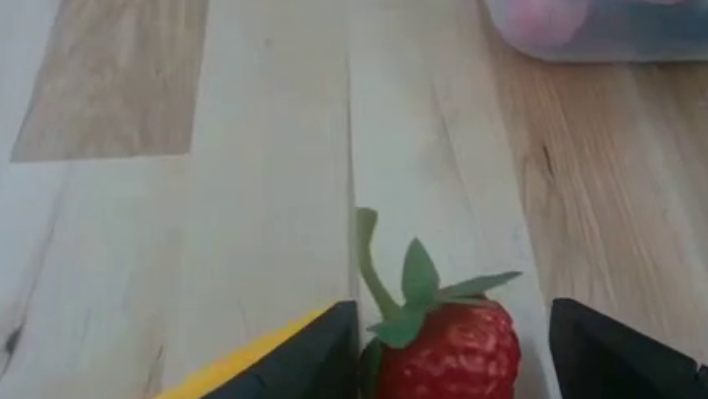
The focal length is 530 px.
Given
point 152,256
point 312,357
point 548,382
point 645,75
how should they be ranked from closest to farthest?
1. point 312,357
2. point 548,382
3. point 152,256
4. point 645,75

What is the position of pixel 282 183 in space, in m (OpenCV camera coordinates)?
(-0.018, -0.004, 0.141)

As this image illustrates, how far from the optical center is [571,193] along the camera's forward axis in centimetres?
13.7

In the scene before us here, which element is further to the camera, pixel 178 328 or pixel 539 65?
pixel 539 65

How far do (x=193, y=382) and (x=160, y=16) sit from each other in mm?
119

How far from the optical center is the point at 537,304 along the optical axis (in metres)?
0.121

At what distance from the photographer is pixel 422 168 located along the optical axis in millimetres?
142

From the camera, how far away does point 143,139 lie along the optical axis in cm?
15.0

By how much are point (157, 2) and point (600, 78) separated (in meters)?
0.143

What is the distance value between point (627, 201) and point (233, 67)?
120 mm

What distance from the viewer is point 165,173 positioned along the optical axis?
0.144 metres

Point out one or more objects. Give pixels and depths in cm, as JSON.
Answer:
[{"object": "small red toy strawberry", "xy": [442, 372], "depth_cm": 8.9}]

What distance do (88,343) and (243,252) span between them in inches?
1.52

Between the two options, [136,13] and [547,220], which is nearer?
[547,220]

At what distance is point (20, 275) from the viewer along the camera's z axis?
130mm

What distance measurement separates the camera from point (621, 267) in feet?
0.409

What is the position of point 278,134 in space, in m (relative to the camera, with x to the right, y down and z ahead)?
(-0.020, -0.018, 0.150)

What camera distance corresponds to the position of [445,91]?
0.156 m
